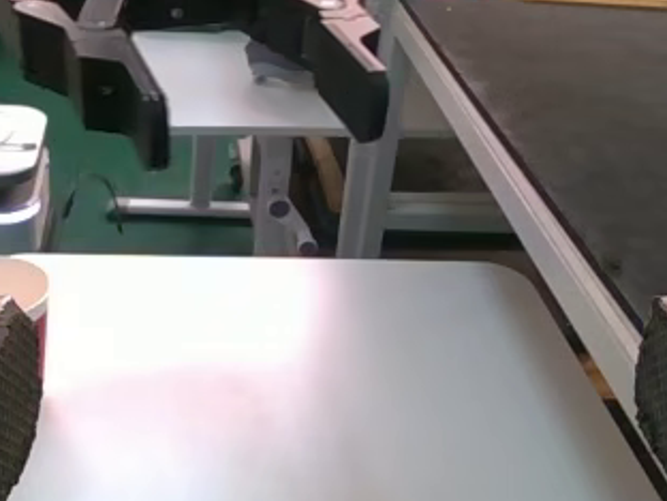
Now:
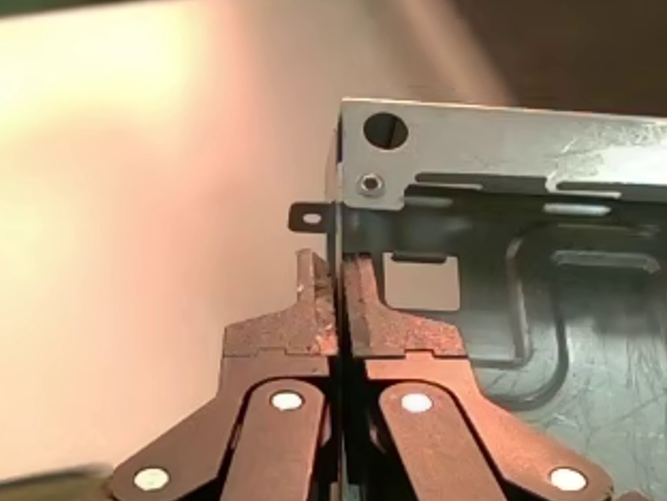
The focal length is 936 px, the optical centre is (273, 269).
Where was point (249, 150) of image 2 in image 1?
[372, 415]
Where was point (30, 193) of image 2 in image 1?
[146, 426]
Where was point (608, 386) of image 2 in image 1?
out of view
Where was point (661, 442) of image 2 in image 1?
out of view
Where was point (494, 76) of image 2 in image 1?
out of view
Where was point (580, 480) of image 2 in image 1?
on the gripper
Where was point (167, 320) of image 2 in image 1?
out of view
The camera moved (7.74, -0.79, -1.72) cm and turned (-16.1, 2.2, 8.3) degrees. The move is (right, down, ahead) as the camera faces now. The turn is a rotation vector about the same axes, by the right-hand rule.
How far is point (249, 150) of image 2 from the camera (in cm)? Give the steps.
Match in image 1: (372, 415)
Lens distortion: small
With the camera's turn undone = (372, 415) rotated by (16.1, -2.2, -8.3) degrees = (336, 138)
Disparity in x = 336 − 249 = 87 px
Pixels from centre = 336 − 273 = 63 px
Depth = (focal length × move right − pixels from centre × move ahead) ÷ disparity = (936 × 7.74 − 63 × (-1.72)) ÷ 87 = (7244.64 − (-108.36)) ÷ 87 = 7353 ÷ 87 = 84.5 cm
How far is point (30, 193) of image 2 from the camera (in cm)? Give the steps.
Match in image 1: (146, 426)
Lens distortion: small
With the camera's turn undone = (146, 426) rotated by (16.1, -2.2, -8.3) degrees = (115, 181)
Disparity in x = 115 − 30 = 85 px
Pixels from centre = 115 − 273 = -158 px
Depth = (focal length × move right − pixels from centre × move ahead) ÷ disparity = (936 × 7.74 − (-158) × (-1.72)) ÷ 85 = (7244.64 − 271.76) ÷ 85 = 6972.88 ÷ 85 = 82.0 cm
